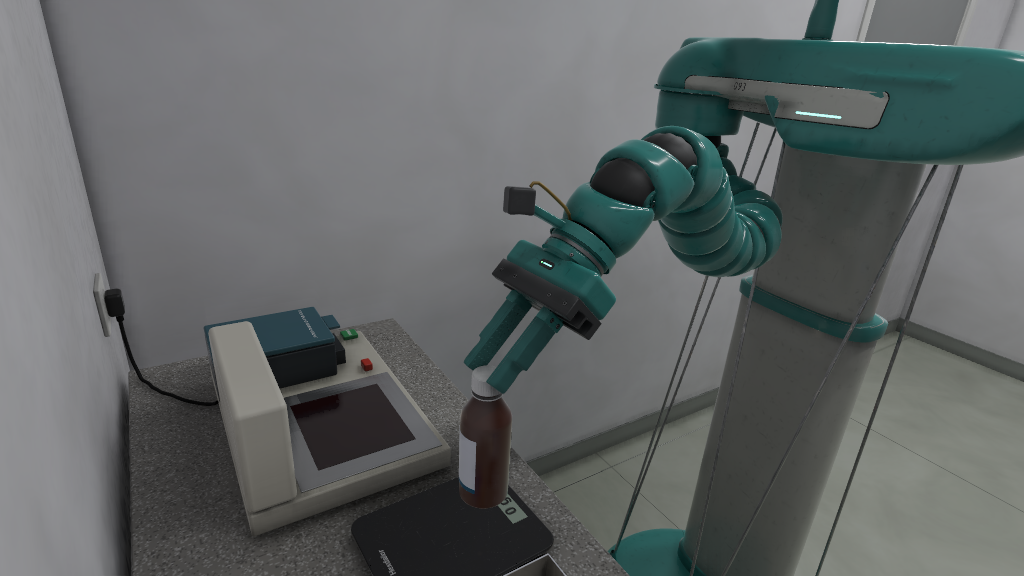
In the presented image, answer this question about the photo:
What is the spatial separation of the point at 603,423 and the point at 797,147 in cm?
155.2

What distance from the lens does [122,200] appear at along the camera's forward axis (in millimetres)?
1096

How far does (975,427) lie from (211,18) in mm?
3269

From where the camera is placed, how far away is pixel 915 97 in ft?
2.432

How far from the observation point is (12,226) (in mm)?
491

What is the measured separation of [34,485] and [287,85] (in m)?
0.961

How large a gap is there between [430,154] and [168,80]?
565mm

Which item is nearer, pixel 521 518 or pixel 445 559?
pixel 445 559

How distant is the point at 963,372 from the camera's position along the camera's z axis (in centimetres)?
301.8

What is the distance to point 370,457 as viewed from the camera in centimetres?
80.7

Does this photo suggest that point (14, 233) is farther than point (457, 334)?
No

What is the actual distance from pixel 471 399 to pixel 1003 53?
30.21 inches

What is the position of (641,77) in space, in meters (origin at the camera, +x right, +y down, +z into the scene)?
(0.386, -0.628, 1.675)

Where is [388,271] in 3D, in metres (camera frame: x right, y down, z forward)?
(-0.321, -0.043, 1.461)

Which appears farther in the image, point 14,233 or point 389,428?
point 389,428

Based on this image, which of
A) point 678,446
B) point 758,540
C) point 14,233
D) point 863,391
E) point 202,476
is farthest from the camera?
point 863,391

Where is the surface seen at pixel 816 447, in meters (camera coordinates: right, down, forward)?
(0.627, 0.328, 1.156)

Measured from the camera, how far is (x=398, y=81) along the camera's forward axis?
1.297 m

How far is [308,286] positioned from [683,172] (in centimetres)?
106.0

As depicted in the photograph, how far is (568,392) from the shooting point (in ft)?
6.638

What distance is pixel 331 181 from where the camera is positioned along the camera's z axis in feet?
4.260

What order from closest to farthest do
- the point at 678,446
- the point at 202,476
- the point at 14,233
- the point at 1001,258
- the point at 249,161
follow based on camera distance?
1. the point at 14,233
2. the point at 202,476
3. the point at 249,161
4. the point at 678,446
5. the point at 1001,258

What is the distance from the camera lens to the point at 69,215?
811 millimetres
